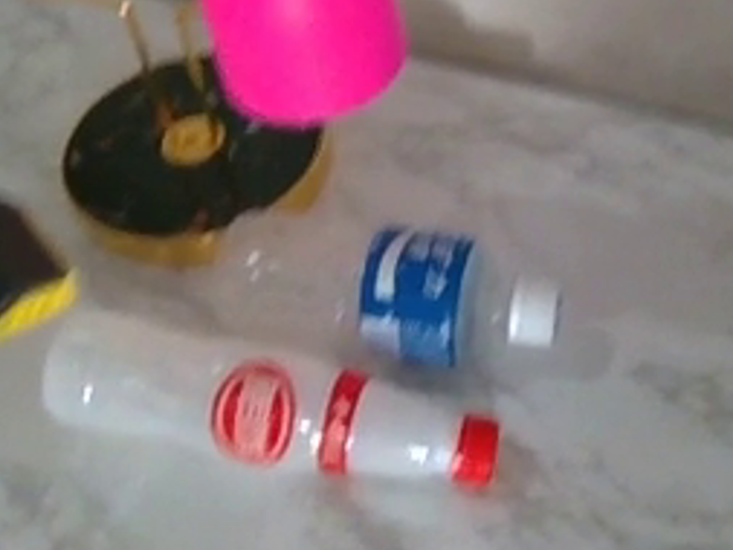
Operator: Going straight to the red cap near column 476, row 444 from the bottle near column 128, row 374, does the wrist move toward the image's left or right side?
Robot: right
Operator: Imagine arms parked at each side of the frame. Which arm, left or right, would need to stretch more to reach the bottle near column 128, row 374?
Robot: right
